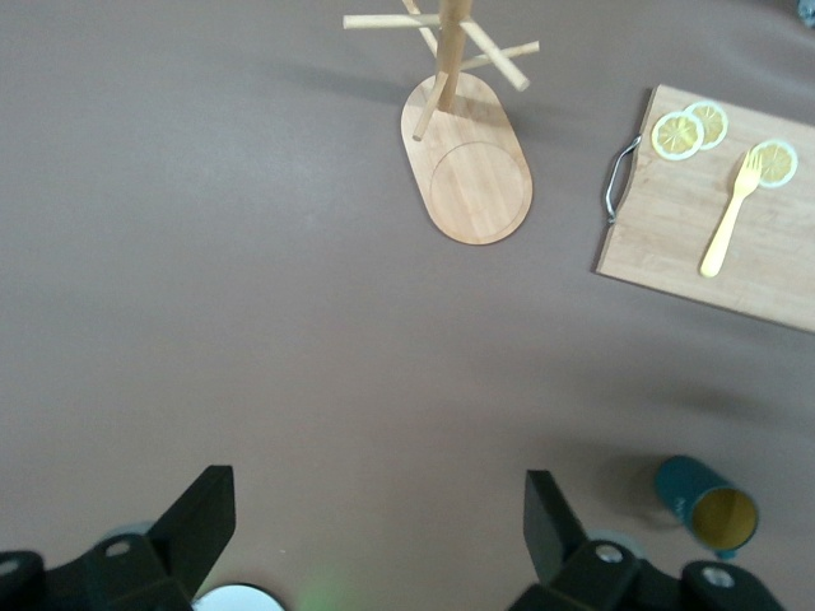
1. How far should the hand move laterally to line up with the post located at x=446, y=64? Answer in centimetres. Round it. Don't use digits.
Four centimetres right.
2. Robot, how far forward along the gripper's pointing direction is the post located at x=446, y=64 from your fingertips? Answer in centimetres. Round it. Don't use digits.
Thirty-two centimetres.
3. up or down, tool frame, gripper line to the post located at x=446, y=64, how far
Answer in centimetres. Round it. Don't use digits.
Twenty-seven centimetres up.
